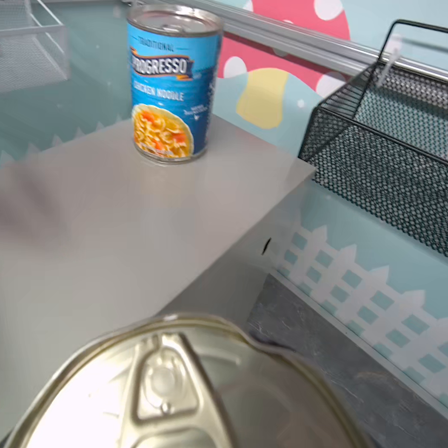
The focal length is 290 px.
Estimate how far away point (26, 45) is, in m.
0.421
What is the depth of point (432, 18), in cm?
34.3
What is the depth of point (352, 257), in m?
0.547
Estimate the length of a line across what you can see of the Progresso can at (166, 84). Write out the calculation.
Physical size ≈ 7.5 cm
Edges: (132, 84), (213, 84)
Size in the image = 213 − 132 = 81 px
